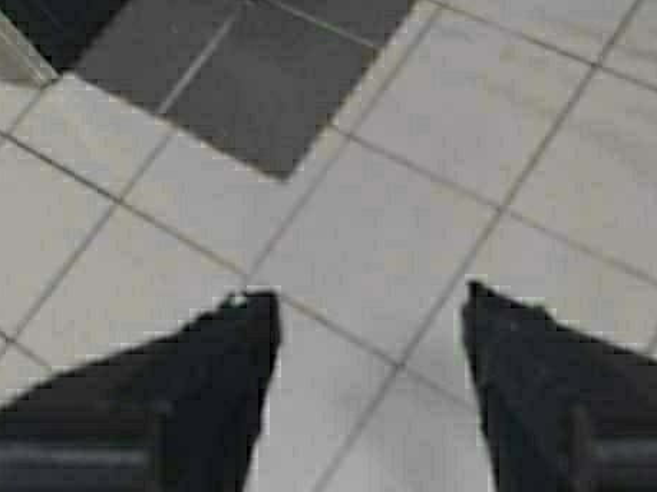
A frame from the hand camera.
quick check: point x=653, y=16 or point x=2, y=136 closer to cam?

Point x=653, y=16

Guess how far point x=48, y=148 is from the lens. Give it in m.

Approximately 1.58m

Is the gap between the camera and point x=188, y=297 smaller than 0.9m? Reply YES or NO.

NO

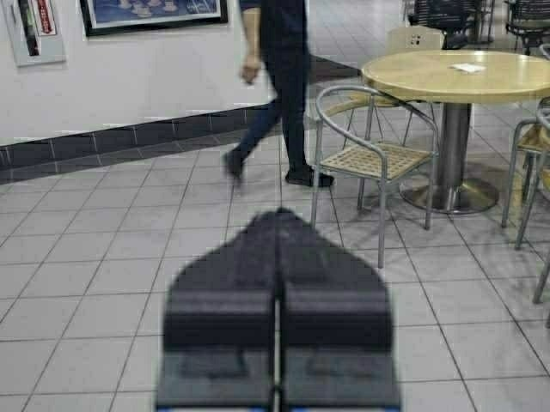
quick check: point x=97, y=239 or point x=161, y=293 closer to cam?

Point x=161, y=293

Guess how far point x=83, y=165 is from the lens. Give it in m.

Approximately 3.43m

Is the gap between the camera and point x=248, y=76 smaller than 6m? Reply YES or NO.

YES

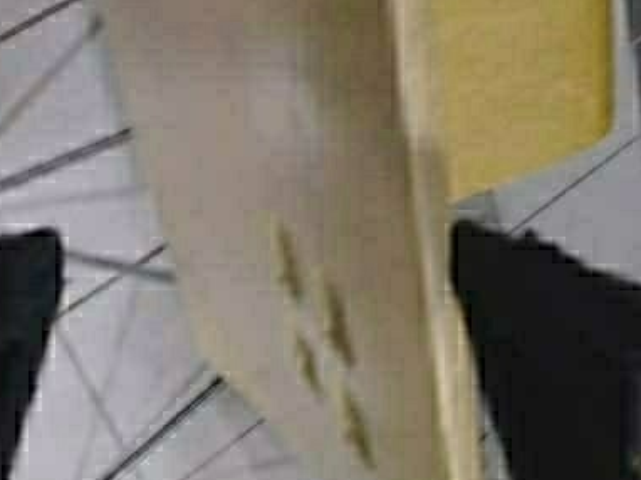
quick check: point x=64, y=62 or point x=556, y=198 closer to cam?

Point x=64, y=62

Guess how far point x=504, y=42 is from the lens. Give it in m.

Approximately 0.75m

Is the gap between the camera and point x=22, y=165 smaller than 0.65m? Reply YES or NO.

NO

